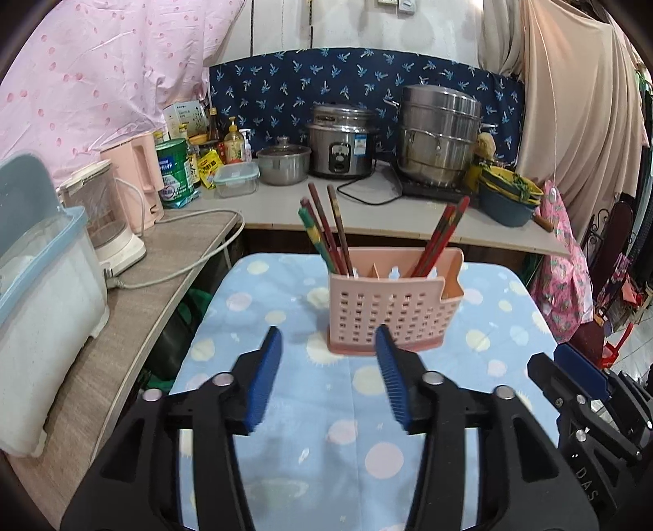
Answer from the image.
Q1. Estimate depth: the spot at pixel (474, 269).
A: 20.5 in
B: 5.2 in
C: 40.6 in
D: 10.3 in
A1. A

Q2. Estimate depth: the spot at pixel (422, 116).
A: 12.2 in
B: 24.1 in
C: 6.1 in
A2. B

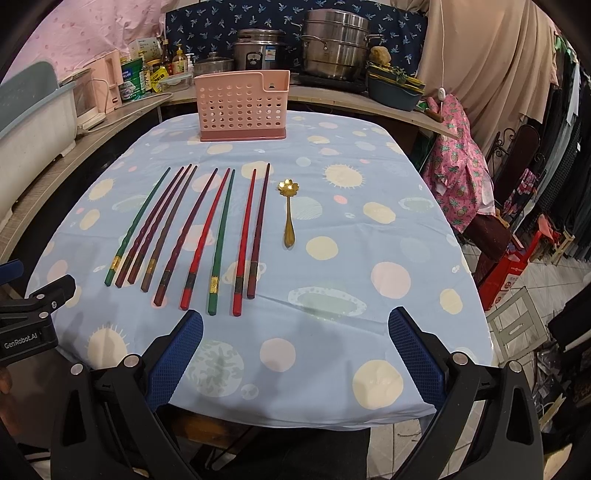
Q3. Estimate depth: the spot at pixel (199, 222).
A: 16.2 in
B: 4.5 in
C: 10.6 in
D: 6.9 in
A3. C

Q4. Estimate depth: the spot at pixel (209, 217).
A: 6.7 in
B: 10.7 in
A4. B

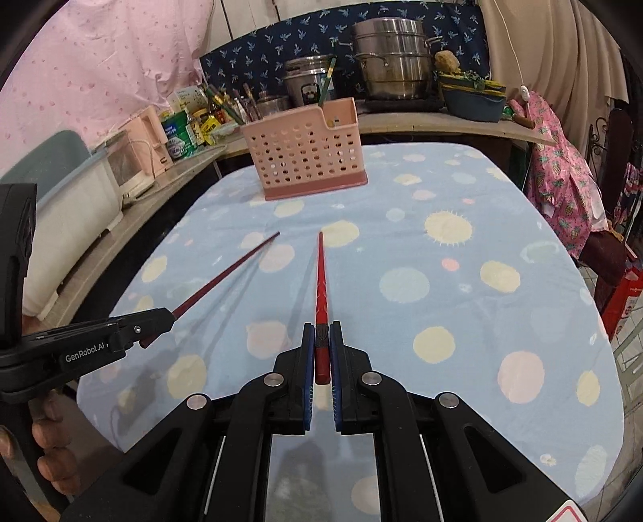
Q5. Estimate depth: the spot at pixel (526, 341).
A: 6.1 in
B: 3.7 in
A5. A

Q6. Estimate depth: the spot at pixel (530, 253).
A: 8.5 in
B: 16.6 in
A6. A

